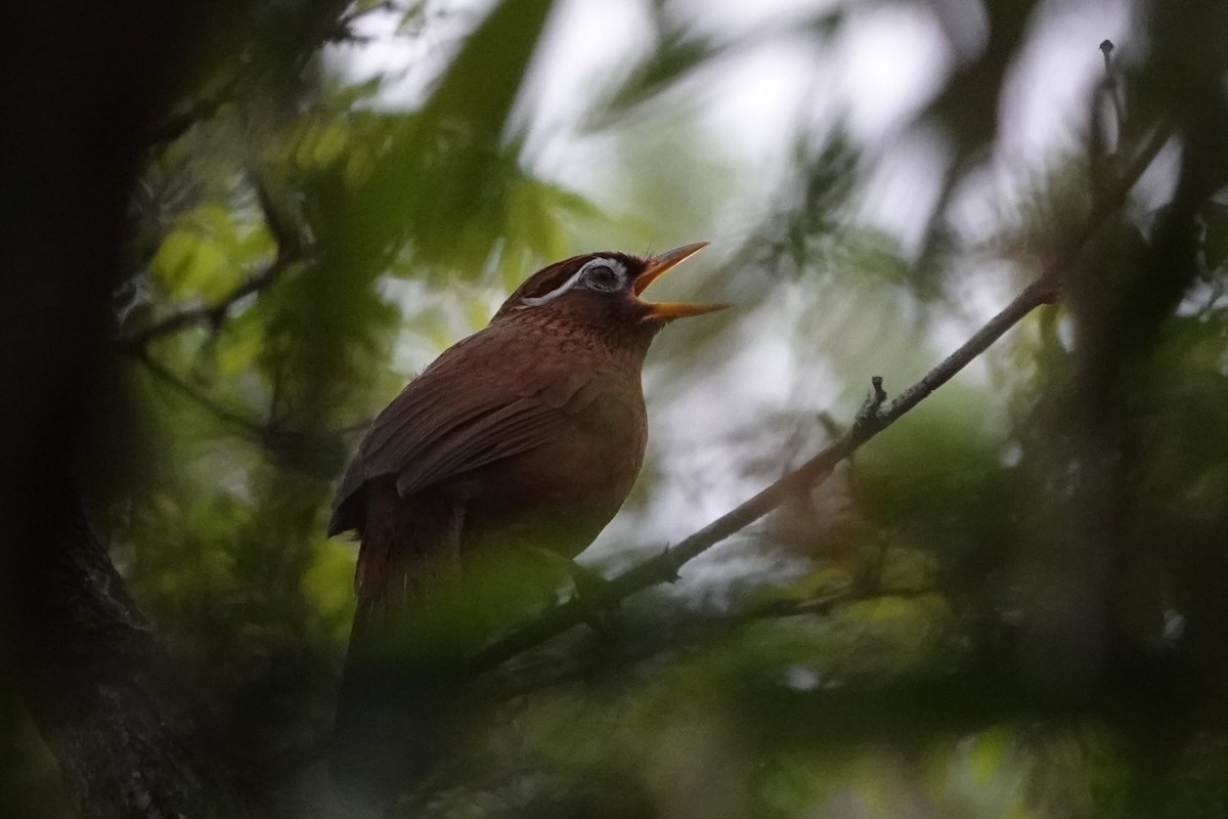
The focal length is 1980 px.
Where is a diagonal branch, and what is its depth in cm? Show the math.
Location: (834, 451)
Opposite edges: (471, 669), (1163, 142)
Apparent size = √((1163 − 471)² + (669 − 142)²) = 870 px
Physical size ≈ 26.0 cm
Depth = focal length × physical size ÷ apparent size = 1980 × 26.0 ÷ 870 = 59.2 cm
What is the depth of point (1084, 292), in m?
0.57
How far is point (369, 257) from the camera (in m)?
0.57
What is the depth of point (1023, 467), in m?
0.56
